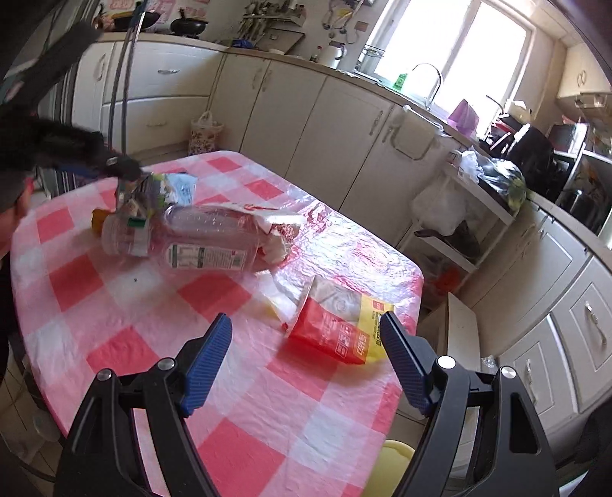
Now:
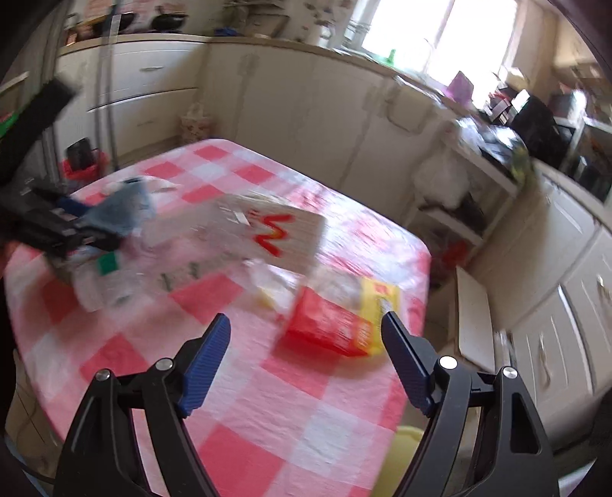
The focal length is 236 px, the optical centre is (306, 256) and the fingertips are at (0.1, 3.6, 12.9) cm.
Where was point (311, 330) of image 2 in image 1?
[313, 337]
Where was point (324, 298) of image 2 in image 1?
[326, 310]
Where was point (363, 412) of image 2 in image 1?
[358, 416]
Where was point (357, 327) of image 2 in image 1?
[354, 337]
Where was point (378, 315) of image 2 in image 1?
[374, 328]
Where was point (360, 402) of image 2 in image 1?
[356, 406]
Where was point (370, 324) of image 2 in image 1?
[367, 336]
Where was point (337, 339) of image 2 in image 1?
[337, 347]
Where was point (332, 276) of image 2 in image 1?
[333, 291]
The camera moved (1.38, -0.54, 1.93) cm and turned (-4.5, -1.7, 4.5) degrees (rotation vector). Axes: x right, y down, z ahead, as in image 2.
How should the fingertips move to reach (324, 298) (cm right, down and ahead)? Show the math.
In image 1: (326, 310)
Lens distortion: small
With the camera's turn undone = (326, 310) rotated by (4.5, 1.7, -4.5) degrees = (336, 289)
Disparity in x = 336 - 324 = 12 px
Pixels from centre = 336 - 306 = 30 px
Depth = (focal length * move right - pixels from centre * move ahead) / disparity = (236 * 1.38 - 30 * 1.93) / 12 = (325.68 - 57.9) / 12 = 267.78 / 12 = 22.3 cm
Right of the camera: about 1.8 cm
Down from the camera: about 4.1 cm
Offset = (right, down, depth) - fingertips = (1.8, 4.1, 22.3) - (0.1, 3.6, 12.9) = (1.7, 0.5, 9.4) cm
Between the fingers? no
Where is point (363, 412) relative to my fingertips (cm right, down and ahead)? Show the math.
In image 1: (358, 416)
Lens distortion: significant, but it mostly cancels in the depth
With the camera's turn undone = (358, 416) rotated by (4.5, 1.7, -4.5) degrees = (374, 387)
Disparity in y = 387 - 412 = -25 px
Pixels from centre = 387 - 256 = 131 px
Depth = (focal length * move down - pixels from centre * move ahead) / disparity = (236 * (-0.54) - 131 * 1.93) / (-25) = (-127.44 - 252.83) / (-25) = -380.27 / (-25) = 15.2 cm
Right of the camera: about 4.5 cm
Down from the camera: about 12.3 cm
Offset = (right, down, depth) - fingertips = (4.5, 12.3, 15.2) - (0.1, 3.6, 12.9) = (4.4, 8.7, 2.3) cm
Between the fingers? no
